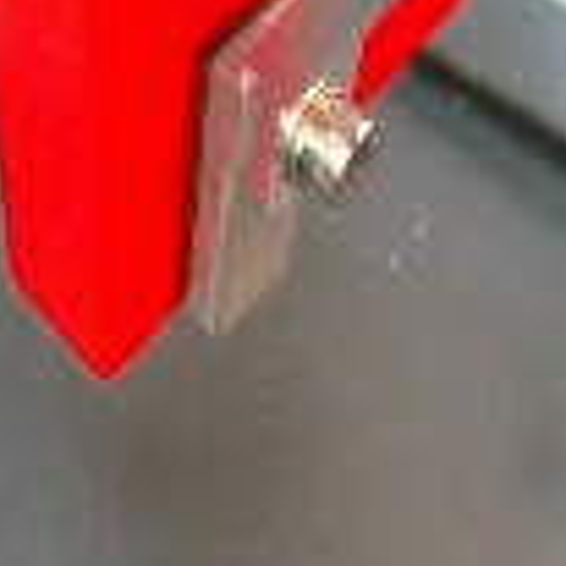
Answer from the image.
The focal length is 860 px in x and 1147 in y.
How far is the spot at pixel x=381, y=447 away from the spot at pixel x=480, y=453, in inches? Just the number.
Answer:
1
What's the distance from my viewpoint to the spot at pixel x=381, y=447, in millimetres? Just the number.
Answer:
215
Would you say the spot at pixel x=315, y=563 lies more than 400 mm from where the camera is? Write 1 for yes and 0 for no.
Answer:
0
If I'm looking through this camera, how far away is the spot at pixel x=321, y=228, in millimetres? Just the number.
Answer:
247
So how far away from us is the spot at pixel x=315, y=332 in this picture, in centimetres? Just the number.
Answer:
23
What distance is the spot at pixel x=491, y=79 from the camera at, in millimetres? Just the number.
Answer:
271
